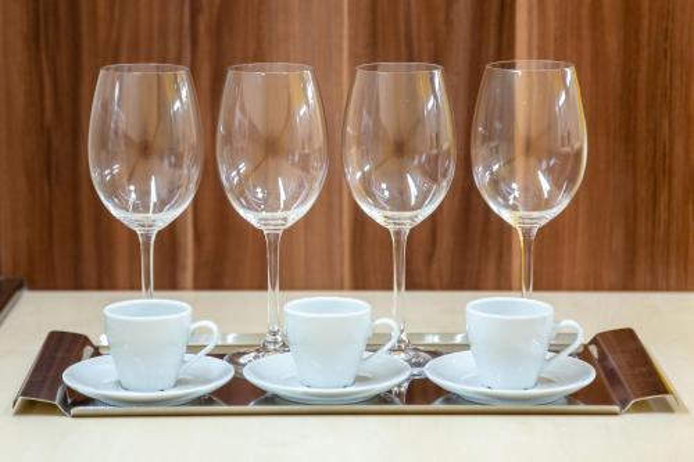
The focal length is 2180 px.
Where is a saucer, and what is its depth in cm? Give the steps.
Position in the image: (542, 393)
Edges: (426, 375), (589, 383)
Size in the image = √((589 - 426)² + (383 - 375)²) = 163 px
Actual size ≈ 11.5 cm
Distance from the camera = focal length × actual size / size in the image = 2180 × 11.5 / 163 = 153.8 cm
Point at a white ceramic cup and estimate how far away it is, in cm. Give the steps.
Position in the image: (332, 339)
Edges: (289, 346), (399, 328)
Size in the image = √((399 - 289)² + (346 - 328)²) = 111 px
Actual size ≈ 7.7 cm
Distance from the camera = focal length × actual size / size in the image = 2180 × 7.7 / 111 = 151.2 cm
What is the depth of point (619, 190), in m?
1.879
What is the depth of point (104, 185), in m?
1.627
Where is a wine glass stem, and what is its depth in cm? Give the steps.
Position in the image: (272, 290)
Edges: (272, 231), (272, 348)
Size in the image = 348 - 231 = 117 px
Actual size ≈ 9.0 cm
Distance from the camera = focal length × actual size / size in the image = 2180 × 9.0 / 117 = 167.7 cm
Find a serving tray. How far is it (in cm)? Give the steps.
Position in the image: (412, 396)
Edges: (24, 385), (668, 385)
Size in the image = 668 - 24 = 644 px
Actual size ≈ 45.6 cm
Distance from the camera = focal length × actual size / size in the image = 2180 × 45.6 / 644 = 154.4 cm
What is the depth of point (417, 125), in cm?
158.4
